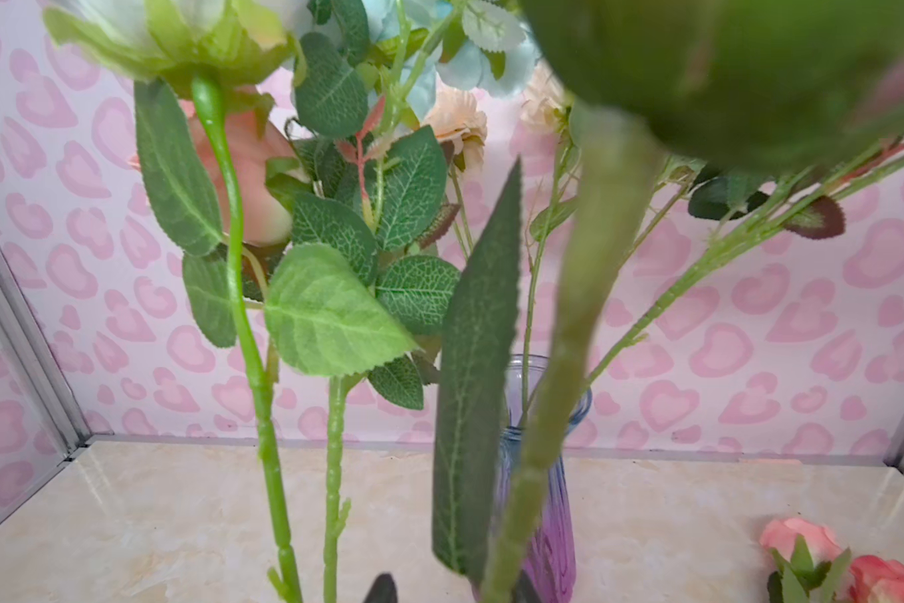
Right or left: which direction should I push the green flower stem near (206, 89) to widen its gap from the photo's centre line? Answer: Left.
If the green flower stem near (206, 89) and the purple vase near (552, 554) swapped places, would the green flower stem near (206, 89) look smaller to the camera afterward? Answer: Yes.
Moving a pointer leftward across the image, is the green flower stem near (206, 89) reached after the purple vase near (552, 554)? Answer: Yes.
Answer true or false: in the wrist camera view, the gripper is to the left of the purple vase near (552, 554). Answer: True.
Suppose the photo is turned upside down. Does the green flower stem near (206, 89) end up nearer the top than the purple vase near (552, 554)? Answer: No.
